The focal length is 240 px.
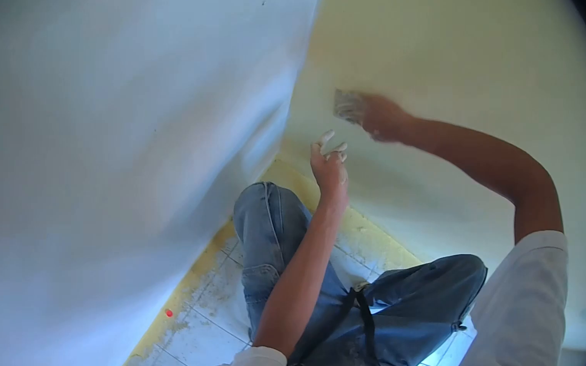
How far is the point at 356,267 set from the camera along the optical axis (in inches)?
40.37

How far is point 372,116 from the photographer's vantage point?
0.443 meters

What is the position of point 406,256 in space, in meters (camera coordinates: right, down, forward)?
(0.597, 0.368, 1.075)

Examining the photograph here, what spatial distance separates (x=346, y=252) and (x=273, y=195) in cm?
71.5

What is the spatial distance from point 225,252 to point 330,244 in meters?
0.679

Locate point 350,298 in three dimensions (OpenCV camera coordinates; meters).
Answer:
(0.129, 0.245, 0.454)

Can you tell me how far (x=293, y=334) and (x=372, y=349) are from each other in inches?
8.45

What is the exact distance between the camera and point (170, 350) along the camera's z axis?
0.768 meters

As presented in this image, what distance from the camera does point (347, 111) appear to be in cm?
52.2

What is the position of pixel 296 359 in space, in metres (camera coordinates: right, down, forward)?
(0.017, 0.340, 0.362)

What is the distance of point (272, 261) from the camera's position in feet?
1.303

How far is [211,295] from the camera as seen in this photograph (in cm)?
88.6

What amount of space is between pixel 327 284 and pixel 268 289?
12.9 centimetres

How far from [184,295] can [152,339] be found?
303 millimetres

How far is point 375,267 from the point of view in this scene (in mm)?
1029

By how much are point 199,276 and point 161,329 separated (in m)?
0.337

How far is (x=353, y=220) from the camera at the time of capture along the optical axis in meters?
1.066

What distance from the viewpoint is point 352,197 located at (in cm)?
103.3
